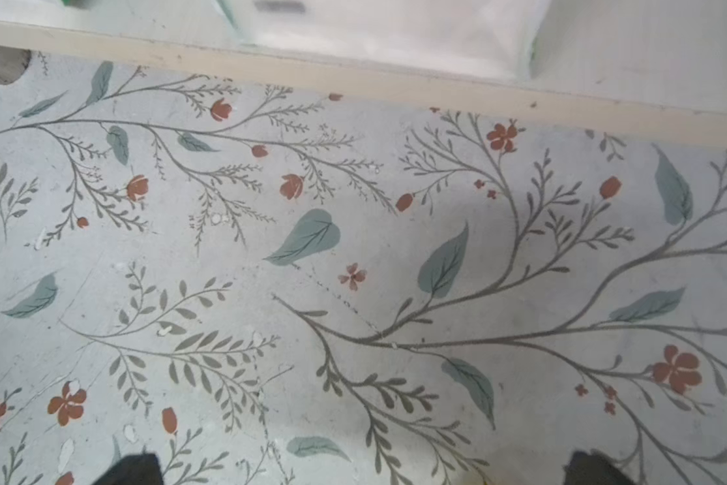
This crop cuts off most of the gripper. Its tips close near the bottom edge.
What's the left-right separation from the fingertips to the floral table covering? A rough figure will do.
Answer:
Left 9 mm
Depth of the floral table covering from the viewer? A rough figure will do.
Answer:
186 mm
